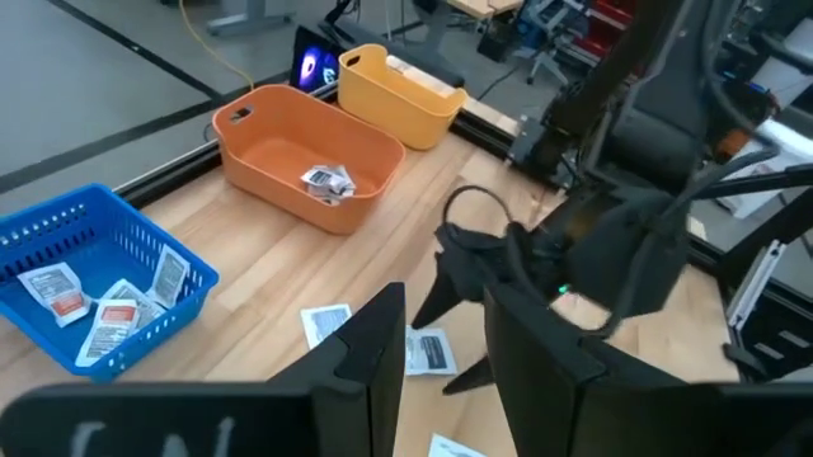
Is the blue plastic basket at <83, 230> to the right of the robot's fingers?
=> no
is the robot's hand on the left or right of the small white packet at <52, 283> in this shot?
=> right
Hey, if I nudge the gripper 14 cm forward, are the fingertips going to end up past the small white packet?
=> no
